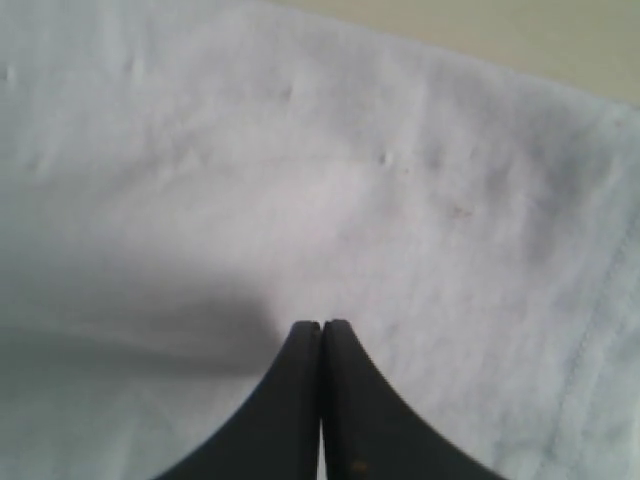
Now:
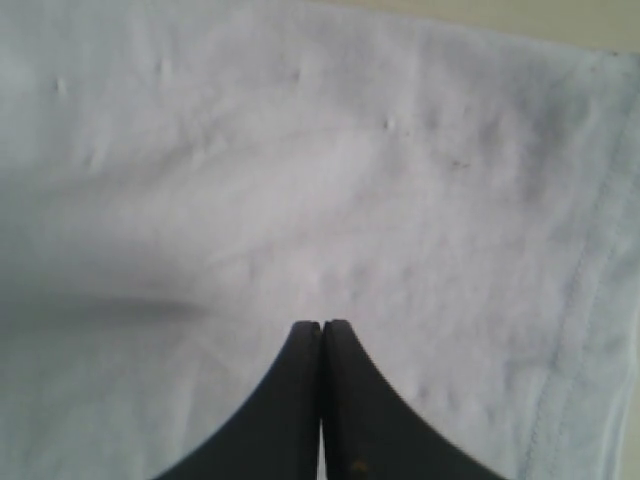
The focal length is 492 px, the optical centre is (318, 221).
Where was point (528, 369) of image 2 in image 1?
[519, 453]
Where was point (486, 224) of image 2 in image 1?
[485, 282]
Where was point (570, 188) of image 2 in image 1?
[580, 250]
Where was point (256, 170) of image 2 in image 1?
[231, 195]
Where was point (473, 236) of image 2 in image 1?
[470, 294]
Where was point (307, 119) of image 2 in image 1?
[295, 143]
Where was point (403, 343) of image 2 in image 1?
hidden
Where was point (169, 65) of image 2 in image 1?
[143, 65]
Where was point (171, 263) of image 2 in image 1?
[119, 294]
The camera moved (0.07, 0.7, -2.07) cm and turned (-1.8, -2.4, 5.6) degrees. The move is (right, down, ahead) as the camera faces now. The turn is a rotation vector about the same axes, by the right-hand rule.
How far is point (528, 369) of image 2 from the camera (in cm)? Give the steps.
In image 1: (519, 453)
Lens distortion: small
Corrected for the turn = (519, 453) rotated by (1.8, 2.4, -5.6) degrees = (562, 417)
Parallax in y = 417 - 369 = 48 px
Pixels from centre = 417 - 221 = 196 px
Depth = (focal length * move down - pixels from centre * move ahead) / parallax = (492 * 0.7 - 196 * (-2.07)) / 48 = (344.4 - (-405.72)) / 48 = 750.12 / 48 = 15.6 cm
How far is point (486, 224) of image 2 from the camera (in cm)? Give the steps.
In image 1: (485, 282)
Lens distortion: small
Corrected for the turn = (485, 282) rotated by (1.8, 2.4, -5.6) degrees = (512, 249)
Parallax in x = 512 - 486 = 26 px
Pixels from centre = 512 - 318 = 194 px
Depth = (focal length * move right - pixels from centre * move ahead) / parallax = (492 * 0.07 - 194 * (-2.07)) / 26 = (34.44 - (-401.58)) / 26 = 436.02 / 26 = 16.8 cm
